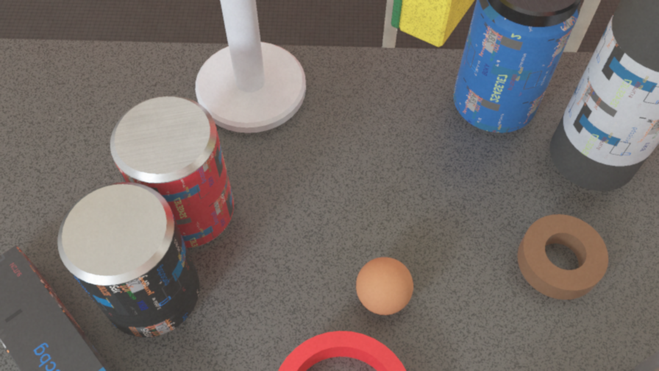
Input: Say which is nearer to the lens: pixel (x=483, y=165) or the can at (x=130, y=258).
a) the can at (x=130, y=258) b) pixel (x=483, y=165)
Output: a
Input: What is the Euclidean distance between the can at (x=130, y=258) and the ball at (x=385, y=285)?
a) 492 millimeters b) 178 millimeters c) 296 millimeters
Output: b
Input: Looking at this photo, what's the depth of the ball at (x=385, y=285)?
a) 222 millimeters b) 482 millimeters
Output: b
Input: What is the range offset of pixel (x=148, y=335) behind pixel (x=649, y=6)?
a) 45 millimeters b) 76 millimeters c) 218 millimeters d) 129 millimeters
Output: b
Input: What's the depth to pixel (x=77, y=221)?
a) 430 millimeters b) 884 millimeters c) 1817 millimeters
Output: a
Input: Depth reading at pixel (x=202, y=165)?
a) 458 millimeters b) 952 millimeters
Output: a
